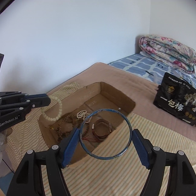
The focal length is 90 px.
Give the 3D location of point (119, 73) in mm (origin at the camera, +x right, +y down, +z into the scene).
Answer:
(120, -147, 521)

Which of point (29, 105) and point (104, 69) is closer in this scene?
point (29, 105)

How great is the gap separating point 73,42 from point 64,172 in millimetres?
542

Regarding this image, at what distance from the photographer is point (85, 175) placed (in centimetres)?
16.8

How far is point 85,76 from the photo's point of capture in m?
0.498

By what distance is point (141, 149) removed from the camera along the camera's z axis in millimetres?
71

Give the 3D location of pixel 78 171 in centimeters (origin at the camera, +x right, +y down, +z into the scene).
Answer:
(-5.3, 18.3, 17.8)

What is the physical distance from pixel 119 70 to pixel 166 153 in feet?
1.768

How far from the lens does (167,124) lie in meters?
0.258

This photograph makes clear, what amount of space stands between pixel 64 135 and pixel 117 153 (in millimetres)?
155

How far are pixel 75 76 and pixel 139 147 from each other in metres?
0.491

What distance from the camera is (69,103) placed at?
297mm

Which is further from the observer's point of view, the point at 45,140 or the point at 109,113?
the point at 109,113

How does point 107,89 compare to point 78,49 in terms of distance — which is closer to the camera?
point 107,89

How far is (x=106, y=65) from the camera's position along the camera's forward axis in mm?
588

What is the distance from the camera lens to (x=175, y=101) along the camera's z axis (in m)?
0.258

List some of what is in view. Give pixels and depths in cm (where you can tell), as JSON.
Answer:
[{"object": "thin blue metal bangle", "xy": [105, 134]}, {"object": "striped cloth", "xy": [149, 135], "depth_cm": 23.6}, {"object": "black snack bag", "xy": [181, 103], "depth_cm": 24.5}, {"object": "shallow cardboard box", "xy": [88, 89], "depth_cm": 33.3}, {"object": "pale green bead bracelet", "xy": [54, 111]}, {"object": "pearl bracelet", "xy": [82, 113]}]

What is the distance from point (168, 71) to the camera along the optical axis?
62.8 cm
